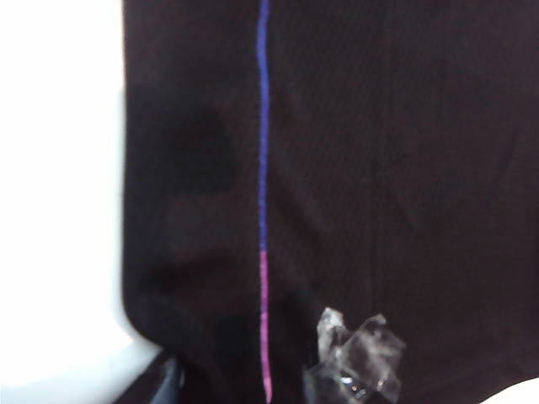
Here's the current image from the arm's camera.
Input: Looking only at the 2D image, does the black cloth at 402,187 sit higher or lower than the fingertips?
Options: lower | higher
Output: higher
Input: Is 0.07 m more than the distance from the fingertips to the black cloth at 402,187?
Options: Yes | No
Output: No
